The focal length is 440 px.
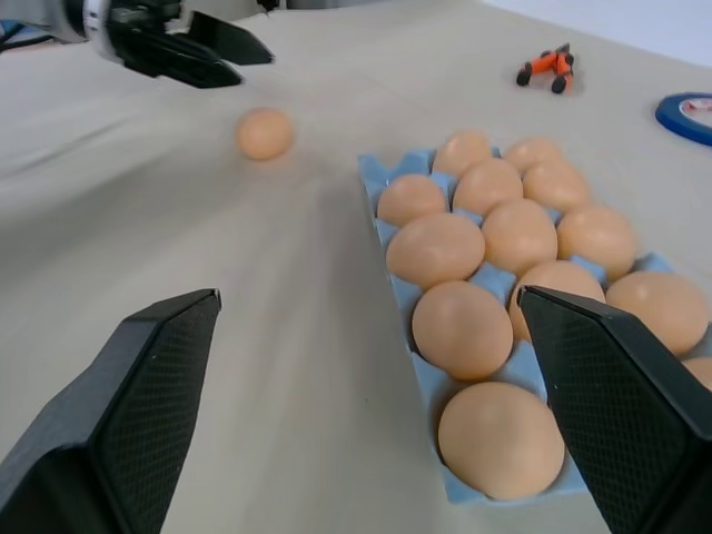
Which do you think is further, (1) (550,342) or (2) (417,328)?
(2) (417,328)

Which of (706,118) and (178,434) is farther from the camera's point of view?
(706,118)

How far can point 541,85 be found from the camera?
0.497m

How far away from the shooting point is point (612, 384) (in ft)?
0.225

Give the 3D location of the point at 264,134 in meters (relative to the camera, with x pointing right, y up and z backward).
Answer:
(-0.068, 0.106, -0.351)

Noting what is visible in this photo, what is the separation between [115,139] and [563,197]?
380 millimetres

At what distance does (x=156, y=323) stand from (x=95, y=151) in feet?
1.263

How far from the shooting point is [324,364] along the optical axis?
220 mm

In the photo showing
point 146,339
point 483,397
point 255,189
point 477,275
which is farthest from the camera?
point 255,189

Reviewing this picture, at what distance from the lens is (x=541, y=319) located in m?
0.094

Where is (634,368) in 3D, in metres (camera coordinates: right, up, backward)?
(0.042, -0.015, -0.064)

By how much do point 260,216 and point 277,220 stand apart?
1.4 cm

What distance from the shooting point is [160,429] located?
0.069 m

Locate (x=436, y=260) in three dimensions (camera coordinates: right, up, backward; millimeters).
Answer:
(43, 3, -213)

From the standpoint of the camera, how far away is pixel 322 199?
328 millimetres

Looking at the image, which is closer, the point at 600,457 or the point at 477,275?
the point at 600,457

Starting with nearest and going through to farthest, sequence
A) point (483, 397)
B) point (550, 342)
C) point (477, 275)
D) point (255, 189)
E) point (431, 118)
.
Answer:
point (550, 342) → point (483, 397) → point (477, 275) → point (255, 189) → point (431, 118)

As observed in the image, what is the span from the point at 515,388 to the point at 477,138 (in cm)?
19.0

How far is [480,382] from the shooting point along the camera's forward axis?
177 millimetres

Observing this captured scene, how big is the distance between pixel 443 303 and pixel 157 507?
0.476ft

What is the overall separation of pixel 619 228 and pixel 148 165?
347 mm

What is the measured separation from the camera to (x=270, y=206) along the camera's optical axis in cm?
32.2

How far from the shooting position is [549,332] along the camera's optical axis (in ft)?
0.297
